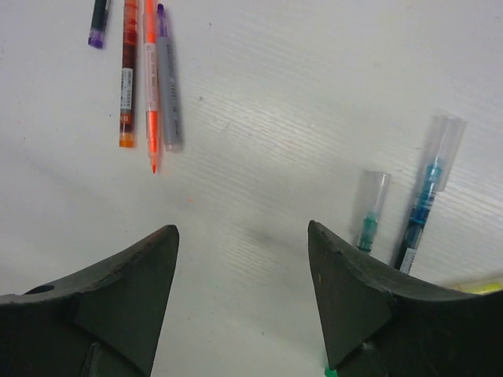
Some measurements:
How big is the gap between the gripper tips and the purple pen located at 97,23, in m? 0.202 metres
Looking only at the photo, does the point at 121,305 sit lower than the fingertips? yes
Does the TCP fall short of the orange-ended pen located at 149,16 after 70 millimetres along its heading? yes
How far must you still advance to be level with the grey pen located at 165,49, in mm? 139 millimetres
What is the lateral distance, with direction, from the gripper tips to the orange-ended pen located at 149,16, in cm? left by 6.9 centimetres
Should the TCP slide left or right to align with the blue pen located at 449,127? right
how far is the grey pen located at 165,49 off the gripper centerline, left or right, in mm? left by 57 millimetres
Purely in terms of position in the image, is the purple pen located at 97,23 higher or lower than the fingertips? higher
